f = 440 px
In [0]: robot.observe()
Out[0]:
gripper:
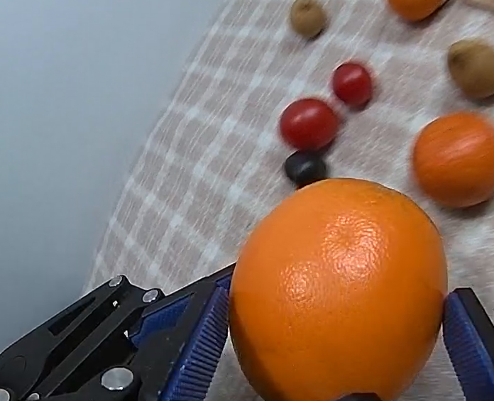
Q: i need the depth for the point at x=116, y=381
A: 0.078 m.
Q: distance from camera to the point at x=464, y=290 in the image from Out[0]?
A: 0.103 m.
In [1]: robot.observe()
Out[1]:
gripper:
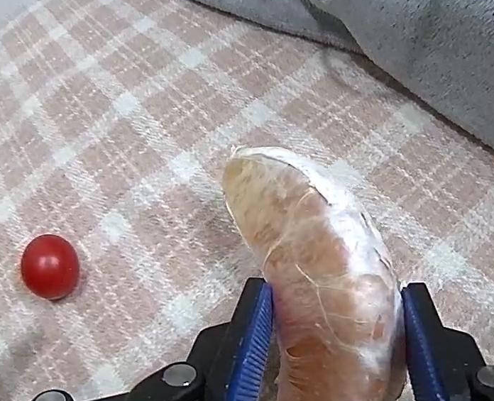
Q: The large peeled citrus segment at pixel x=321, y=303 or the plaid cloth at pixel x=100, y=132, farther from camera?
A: The plaid cloth.
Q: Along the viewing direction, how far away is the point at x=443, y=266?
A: 0.139 m.
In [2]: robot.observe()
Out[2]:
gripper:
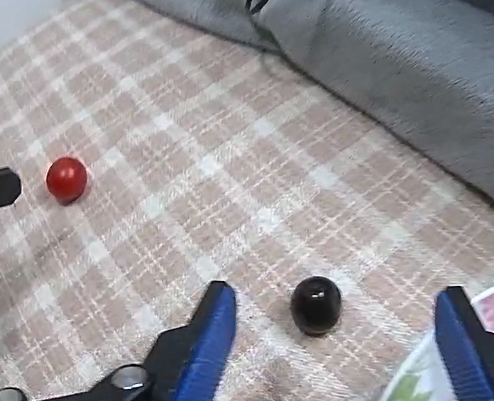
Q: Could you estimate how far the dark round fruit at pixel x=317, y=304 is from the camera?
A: 0.176 m.
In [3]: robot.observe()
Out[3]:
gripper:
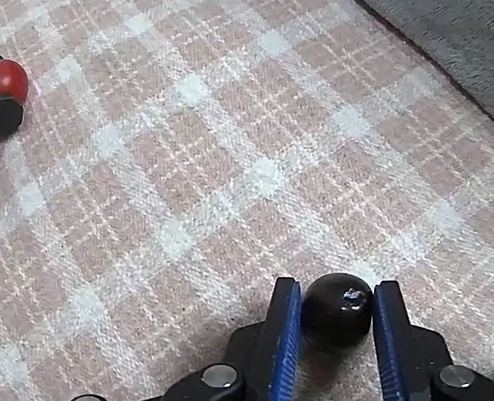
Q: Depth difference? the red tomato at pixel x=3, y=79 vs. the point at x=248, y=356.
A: 0.070 m.
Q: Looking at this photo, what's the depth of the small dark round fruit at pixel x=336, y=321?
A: 0.117 m.
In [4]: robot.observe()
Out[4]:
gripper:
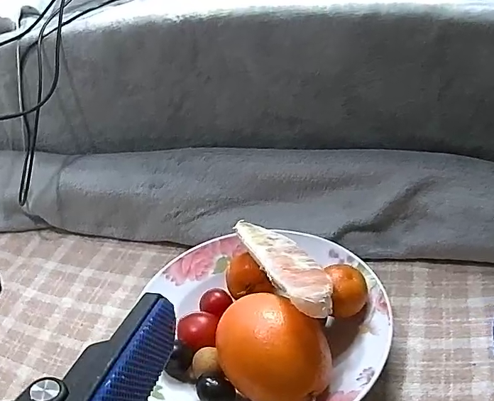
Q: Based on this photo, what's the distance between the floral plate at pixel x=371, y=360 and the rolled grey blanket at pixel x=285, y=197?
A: 0.164 m.
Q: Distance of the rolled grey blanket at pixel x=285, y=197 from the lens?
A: 0.371 m.
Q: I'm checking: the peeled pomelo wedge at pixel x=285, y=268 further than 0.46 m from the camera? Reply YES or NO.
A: NO.
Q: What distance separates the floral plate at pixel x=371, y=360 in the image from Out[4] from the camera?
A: 0.248 m.
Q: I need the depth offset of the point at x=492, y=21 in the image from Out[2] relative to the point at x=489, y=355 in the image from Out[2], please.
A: 0.101 m.
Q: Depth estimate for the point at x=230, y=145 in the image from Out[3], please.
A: 0.160 m.
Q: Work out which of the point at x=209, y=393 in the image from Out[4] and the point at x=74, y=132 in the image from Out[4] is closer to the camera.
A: The point at x=209, y=393 in the image from Out[4].
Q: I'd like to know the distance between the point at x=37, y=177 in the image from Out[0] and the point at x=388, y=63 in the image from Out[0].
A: 0.318 m.
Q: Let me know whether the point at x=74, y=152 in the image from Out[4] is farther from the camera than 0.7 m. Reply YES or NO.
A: NO.
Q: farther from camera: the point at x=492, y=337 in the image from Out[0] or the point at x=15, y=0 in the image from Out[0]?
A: The point at x=15, y=0 in the image from Out[0].
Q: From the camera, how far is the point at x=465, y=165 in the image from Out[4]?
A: 0.322 m.
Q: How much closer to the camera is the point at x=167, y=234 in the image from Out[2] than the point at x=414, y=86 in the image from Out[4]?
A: 0.090 m.
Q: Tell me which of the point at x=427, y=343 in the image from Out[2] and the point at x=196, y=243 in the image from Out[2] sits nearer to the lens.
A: The point at x=427, y=343 in the image from Out[2].
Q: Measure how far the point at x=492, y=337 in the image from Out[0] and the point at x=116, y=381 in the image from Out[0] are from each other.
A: 0.079 m.
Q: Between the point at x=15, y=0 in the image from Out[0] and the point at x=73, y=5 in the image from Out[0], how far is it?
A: 0.056 m.
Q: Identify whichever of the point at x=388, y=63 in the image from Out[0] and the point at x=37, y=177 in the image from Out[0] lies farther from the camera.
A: The point at x=37, y=177 in the image from Out[0].
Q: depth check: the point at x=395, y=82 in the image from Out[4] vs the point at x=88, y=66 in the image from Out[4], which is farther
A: The point at x=88, y=66 in the image from Out[4].
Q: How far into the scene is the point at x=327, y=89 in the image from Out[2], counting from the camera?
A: 0.262 m.
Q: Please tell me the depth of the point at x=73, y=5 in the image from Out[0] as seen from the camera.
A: 0.345 m.
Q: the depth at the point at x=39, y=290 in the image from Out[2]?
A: 0.220 m.
